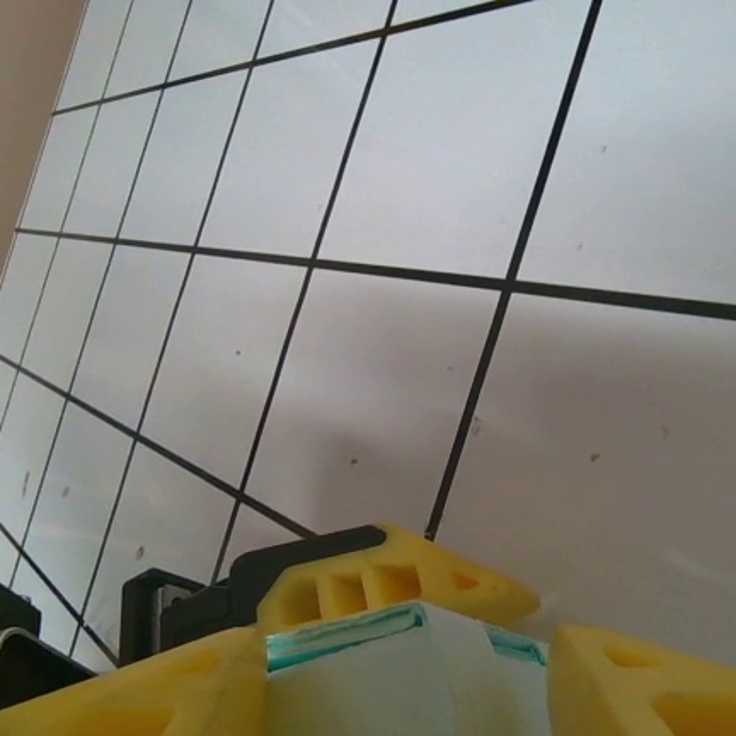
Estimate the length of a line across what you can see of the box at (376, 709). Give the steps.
Physical size ≈ 3.8 cm
Edges: (268, 709), (547, 709)
Size in the image = 547 - 268 = 279 px
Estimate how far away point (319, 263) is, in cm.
27.3
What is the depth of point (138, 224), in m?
0.396
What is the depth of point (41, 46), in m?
0.591
